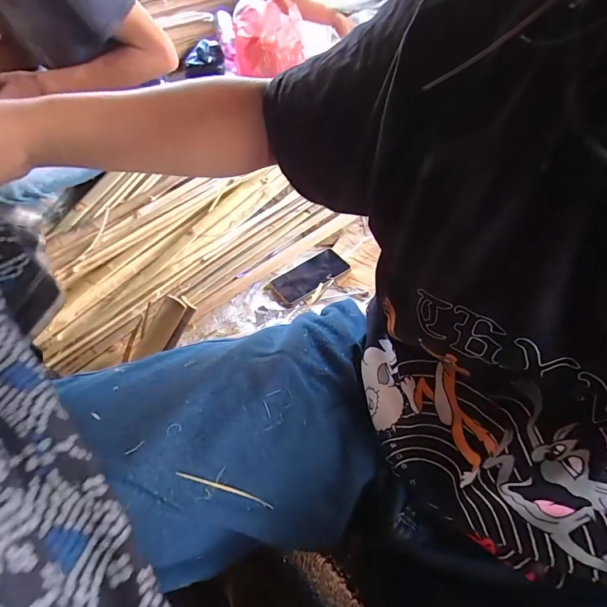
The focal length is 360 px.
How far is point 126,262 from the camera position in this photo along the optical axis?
75.5cm

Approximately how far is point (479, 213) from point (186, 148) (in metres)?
0.271

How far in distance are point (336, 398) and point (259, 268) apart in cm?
45.2

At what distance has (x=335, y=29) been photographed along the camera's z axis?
125.9cm

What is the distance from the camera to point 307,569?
0.461 metres

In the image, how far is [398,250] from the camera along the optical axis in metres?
0.291

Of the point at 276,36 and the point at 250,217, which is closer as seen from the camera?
the point at 250,217

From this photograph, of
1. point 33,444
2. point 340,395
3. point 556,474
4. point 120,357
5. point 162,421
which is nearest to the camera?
point 33,444

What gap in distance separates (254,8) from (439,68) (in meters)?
1.232

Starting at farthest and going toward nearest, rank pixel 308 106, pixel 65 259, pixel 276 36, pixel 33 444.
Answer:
pixel 276 36
pixel 65 259
pixel 308 106
pixel 33 444

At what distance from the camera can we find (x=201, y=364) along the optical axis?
32.0cm

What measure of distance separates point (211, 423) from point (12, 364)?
0.472 ft

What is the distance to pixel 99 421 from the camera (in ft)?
0.860

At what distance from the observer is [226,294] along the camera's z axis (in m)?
0.721

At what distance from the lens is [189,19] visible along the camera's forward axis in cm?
132.2

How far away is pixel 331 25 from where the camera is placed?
1236mm

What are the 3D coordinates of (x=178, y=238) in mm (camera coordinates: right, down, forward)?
(-265, -137, 771)

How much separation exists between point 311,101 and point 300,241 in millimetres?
496

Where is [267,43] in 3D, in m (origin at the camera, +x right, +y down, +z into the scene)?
(-0.106, -0.772, 1.081)

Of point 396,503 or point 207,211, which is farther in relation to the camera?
point 207,211

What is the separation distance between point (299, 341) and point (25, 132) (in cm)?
28.1

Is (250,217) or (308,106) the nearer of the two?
(308,106)

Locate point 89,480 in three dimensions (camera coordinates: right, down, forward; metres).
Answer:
(-0.100, 0.082, 0.170)
